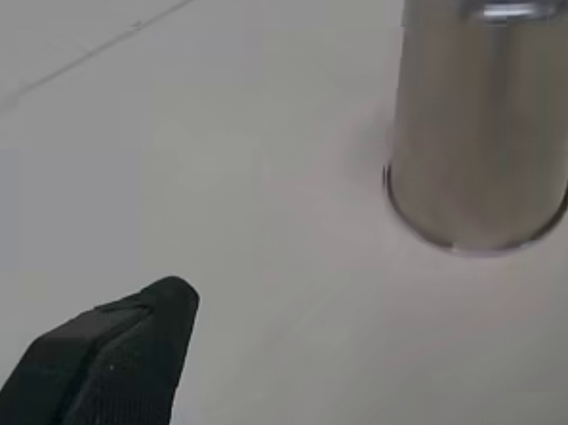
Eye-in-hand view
Query: Point x=504, y=191 or point x=101, y=60: which one is nearer the camera?
A) point x=101, y=60
B) point x=504, y=191
Result: B)
Query: Point x=464, y=20 or point x=525, y=256: which one is nearer the camera?
A) point x=464, y=20
B) point x=525, y=256
Result: A)
Query: Point x=166, y=418 or point x=44, y=393: which one is nearer the camera?
A) point x=44, y=393
B) point x=166, y=418
Result: A)
